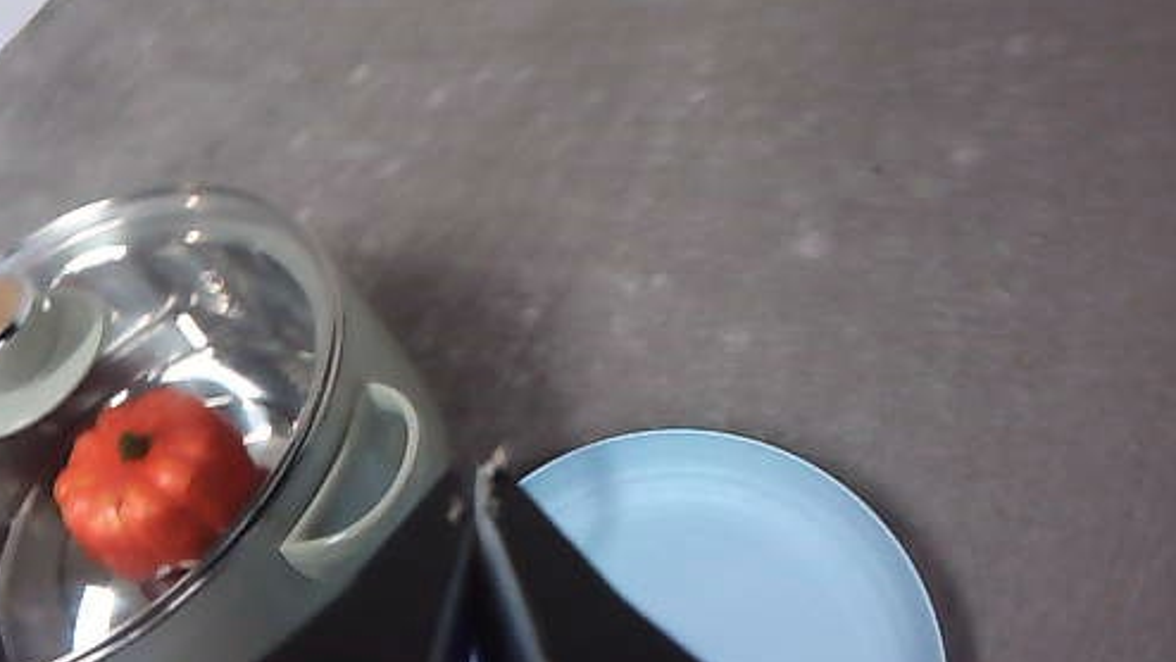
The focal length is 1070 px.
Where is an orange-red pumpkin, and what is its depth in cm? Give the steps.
Pixel: (153, 475)
Edges: (86, 551), (220, 417)
Size in pixels = √((220 − 86)² + (551 − 417)²) = 190 px
Real size ≈ 7.4 cm
Distance from the camera = focal length × real size / size in pixels = 1070 × 7.4 / 190 = 41.7 cm
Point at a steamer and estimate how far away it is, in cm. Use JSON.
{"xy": [339, 436], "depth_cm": 38.8}
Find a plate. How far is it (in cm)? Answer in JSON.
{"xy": [746, 565], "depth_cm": 43.2}
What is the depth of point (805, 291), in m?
0.509
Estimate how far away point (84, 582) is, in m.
0.482
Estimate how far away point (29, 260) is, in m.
0.489
